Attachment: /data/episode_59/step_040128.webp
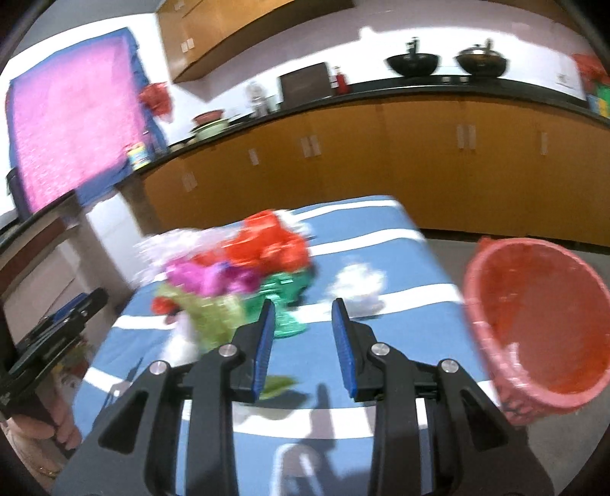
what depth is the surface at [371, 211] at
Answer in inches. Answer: 17.2 inches
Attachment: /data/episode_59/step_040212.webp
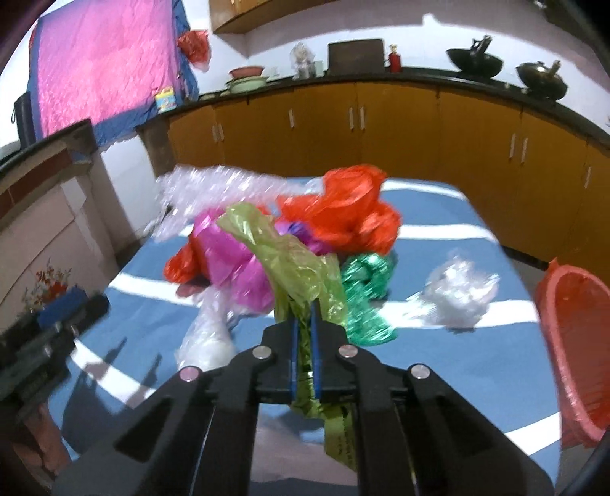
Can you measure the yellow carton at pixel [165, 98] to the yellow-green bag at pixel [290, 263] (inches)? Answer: 73.1 inches
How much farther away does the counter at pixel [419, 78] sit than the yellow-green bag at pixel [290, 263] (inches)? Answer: 22.7 inches
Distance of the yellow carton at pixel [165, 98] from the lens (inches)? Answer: 48.1 inches
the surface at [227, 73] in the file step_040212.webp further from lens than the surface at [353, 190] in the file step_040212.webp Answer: yes
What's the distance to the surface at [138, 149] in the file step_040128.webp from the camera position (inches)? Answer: 54.1 inches
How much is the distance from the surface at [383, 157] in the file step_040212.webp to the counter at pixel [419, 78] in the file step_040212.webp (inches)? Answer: 17.3 inches
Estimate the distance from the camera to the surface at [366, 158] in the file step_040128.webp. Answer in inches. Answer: 40.8 inches
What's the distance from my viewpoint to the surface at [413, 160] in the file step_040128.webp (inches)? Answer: 36.6 inches
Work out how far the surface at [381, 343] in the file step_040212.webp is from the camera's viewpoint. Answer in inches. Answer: 6.8 inches
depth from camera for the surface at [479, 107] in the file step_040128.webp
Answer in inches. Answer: 24.6 inches
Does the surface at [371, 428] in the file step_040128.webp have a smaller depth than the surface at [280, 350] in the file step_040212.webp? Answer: no
